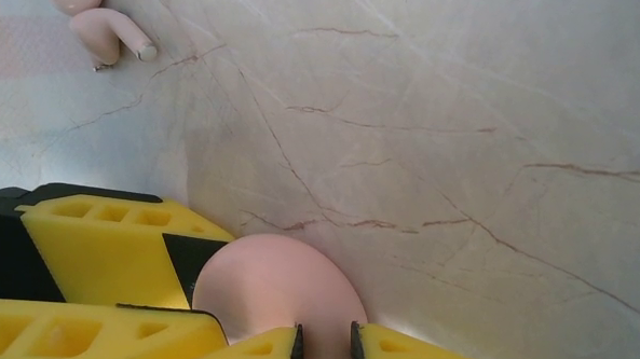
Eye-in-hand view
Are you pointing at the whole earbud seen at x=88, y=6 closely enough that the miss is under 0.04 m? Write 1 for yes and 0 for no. 0
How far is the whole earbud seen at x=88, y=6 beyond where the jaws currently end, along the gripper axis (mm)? Roughly 74 mm
